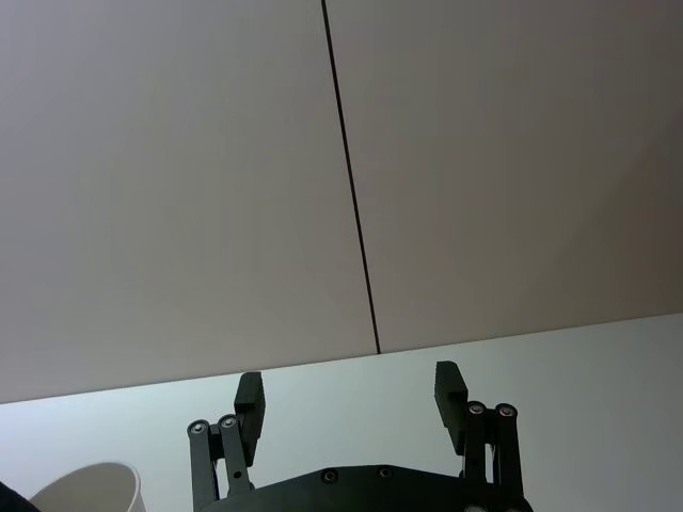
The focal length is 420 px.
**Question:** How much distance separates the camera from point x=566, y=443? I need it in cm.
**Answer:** It's about 40.2 cm away.

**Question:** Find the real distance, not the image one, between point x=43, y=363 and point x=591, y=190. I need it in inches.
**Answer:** 29.7 in

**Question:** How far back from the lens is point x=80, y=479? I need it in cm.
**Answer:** Close to 30.4 cm.

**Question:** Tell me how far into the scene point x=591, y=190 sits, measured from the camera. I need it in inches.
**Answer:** 19.1 in, roughly.

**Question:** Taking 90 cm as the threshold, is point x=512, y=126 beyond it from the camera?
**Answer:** nope

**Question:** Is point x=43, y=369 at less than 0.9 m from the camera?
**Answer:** yep

